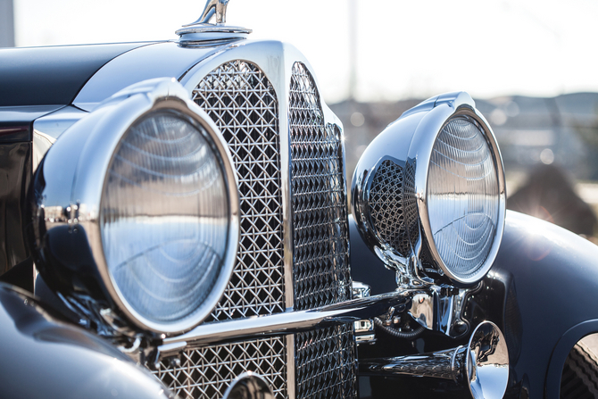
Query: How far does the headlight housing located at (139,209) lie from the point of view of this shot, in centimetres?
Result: 103.3
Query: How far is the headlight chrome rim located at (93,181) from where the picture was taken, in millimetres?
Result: 973
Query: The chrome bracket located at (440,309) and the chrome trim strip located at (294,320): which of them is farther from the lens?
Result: chrome bracket
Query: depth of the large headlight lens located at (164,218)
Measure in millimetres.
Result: 1055
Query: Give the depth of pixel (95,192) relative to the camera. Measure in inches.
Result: 38.3
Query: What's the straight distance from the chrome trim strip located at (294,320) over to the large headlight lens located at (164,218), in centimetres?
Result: 27.2
